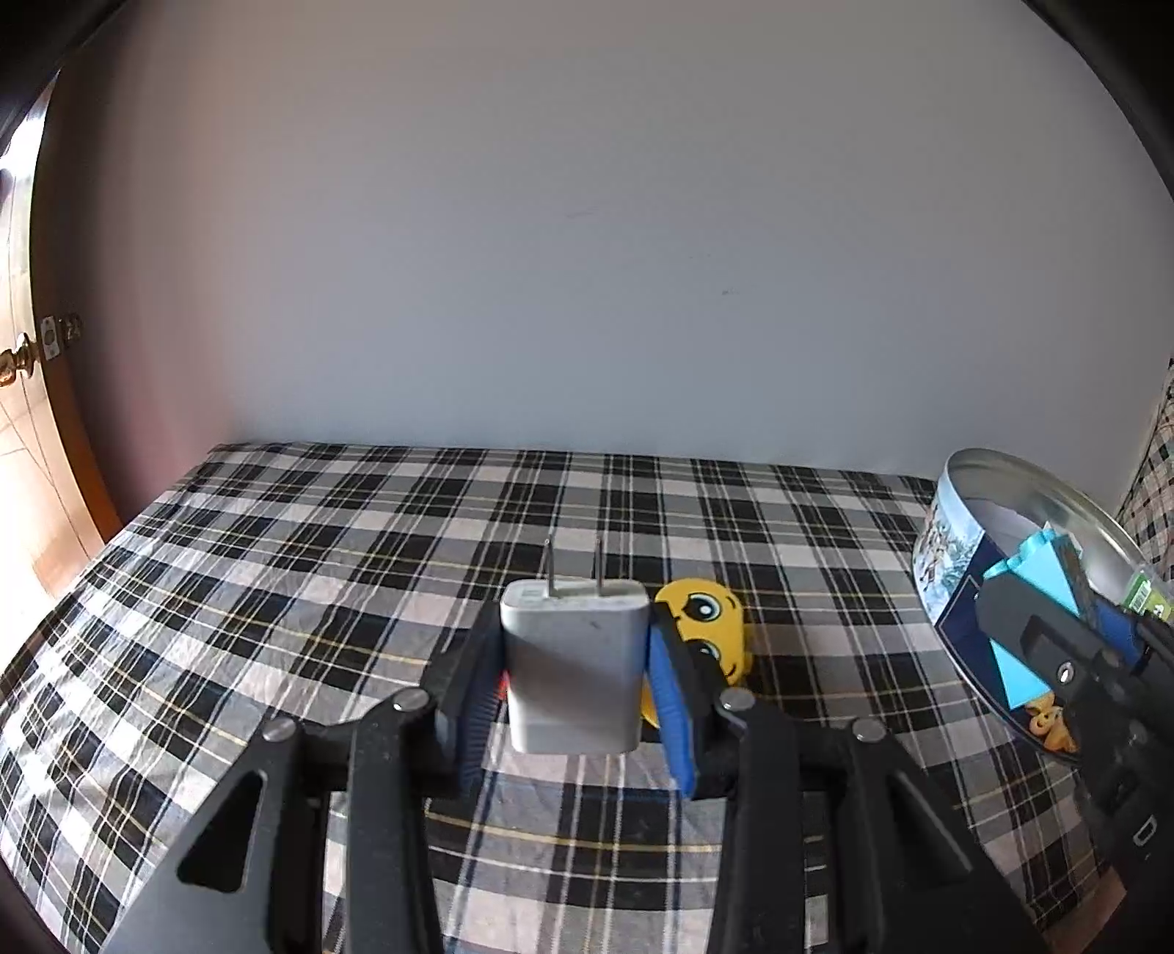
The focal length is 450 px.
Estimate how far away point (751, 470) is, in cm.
33.9
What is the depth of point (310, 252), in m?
0.292
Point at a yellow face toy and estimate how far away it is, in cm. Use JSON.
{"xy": [706, 614], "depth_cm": 17.2}
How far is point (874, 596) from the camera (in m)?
0.215
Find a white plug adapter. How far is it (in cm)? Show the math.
Pixel: (577, 637)
Edge pixels: (506, 645), (646, 651)
Span in pixels = √((646 − 506)² + (651 − 645)²) = 140 px
Physical span ≈ 3.4 cm
Depth = focal length × physical span ÷ span in pixels = 450 × 3.4 ÷ 140 = 10.9 cm
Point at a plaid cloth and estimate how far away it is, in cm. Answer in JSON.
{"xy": [295, 577], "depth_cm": 22.5}
